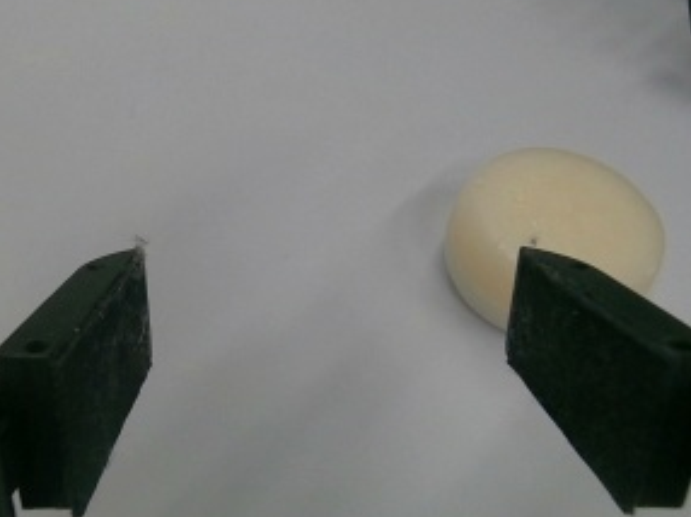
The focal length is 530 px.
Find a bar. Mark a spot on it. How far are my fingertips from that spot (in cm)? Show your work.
Where the fingertips would meet: pixel (320, 286), depth: about 11.4 cm
Bar: pixel (556, 235), depth: about 16.7 cm
Ahead = object depth - fingertip depth = 16.7 - 11.4 = 5.3 cm
Right of the fingertips: about 8.0 cm
Down from the fingertips: about -1.3 cm
Distance = sqrt(ahead^2 + right^2 + down^2) = sqrt(5.3^2 + 8.0^2 + (-1.3)^2) = 9.7 cm
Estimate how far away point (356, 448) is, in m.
0.161
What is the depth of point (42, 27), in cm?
29.1
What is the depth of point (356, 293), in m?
0.193
